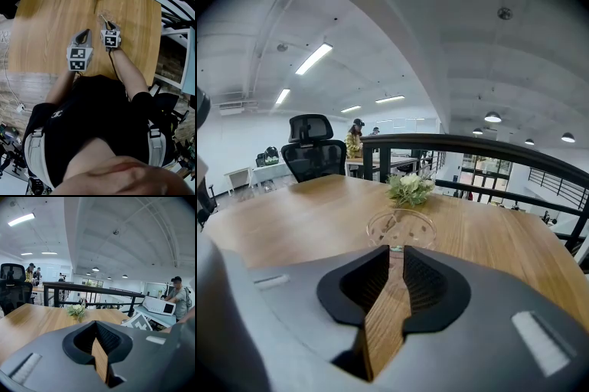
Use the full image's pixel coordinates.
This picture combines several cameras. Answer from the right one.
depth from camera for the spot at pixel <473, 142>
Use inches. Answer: The depth is 16.8 inches.
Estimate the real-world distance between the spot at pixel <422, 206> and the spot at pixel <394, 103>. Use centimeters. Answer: Around 564.3 centimeters.
